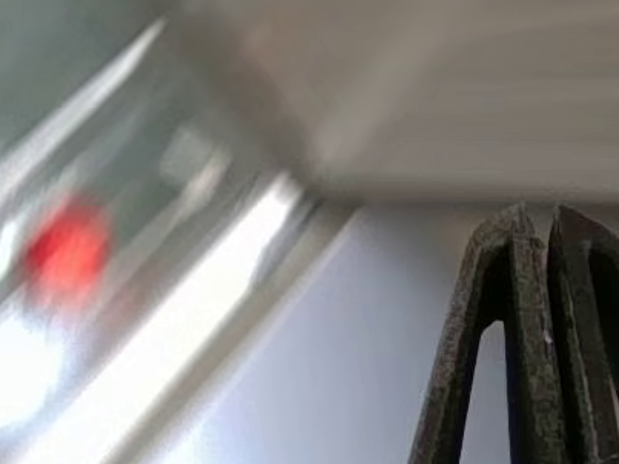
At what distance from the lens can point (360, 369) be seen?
926 millimetres

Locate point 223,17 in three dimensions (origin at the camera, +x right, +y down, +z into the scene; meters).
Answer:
(-0.063, -0.165, 0.787)

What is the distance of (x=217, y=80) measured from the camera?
85.0 cm

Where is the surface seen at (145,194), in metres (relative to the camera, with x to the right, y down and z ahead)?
(-0.129, -0.031, 0.833)

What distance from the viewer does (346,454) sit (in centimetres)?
93.1

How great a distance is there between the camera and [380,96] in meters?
0.725

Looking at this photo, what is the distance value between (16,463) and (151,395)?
0.379ft

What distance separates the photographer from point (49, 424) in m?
0.825

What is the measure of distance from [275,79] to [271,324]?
20.9cm

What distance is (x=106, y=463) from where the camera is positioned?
2.774 feet

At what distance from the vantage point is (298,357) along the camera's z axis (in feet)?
2.908

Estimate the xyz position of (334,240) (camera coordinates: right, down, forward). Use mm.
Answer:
(24, 6, 891)

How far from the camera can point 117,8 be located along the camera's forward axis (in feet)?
2.626

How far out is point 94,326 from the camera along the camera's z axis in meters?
0.826

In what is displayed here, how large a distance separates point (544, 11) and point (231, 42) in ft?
1.060

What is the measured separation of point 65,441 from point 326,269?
0.256 metres

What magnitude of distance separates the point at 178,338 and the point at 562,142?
389mm
